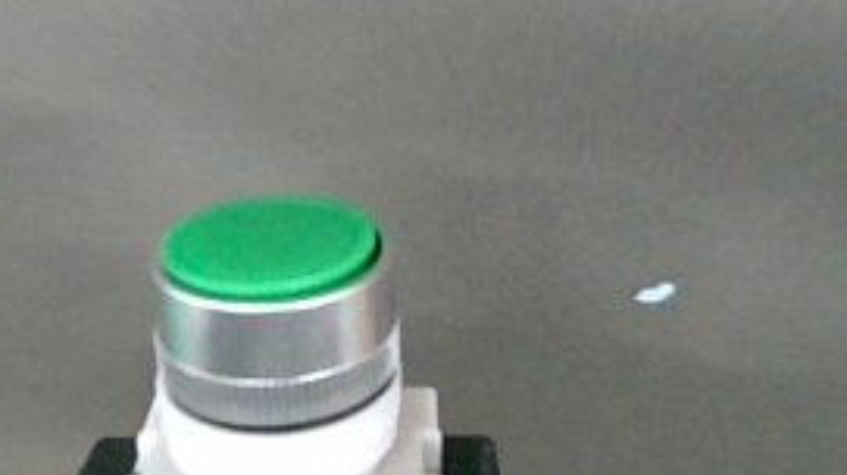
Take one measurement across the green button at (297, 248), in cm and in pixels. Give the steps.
Real span ~ 2.5 cm
Edges: (160, 248), (376, 248)
Span in pixels = 376 - 160 = 216 px
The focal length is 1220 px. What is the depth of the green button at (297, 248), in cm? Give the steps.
Distance = focal length * real span / span in pixels = 1220 * 2.5 / 216 = 14.1 cm
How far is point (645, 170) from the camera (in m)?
0.213
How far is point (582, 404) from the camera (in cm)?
22.5
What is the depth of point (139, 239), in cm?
21.8
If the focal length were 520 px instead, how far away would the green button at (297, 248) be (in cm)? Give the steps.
Distance = focal length * real span / span in pixels = 520 * 2.5 / 216 = 6.0 cm
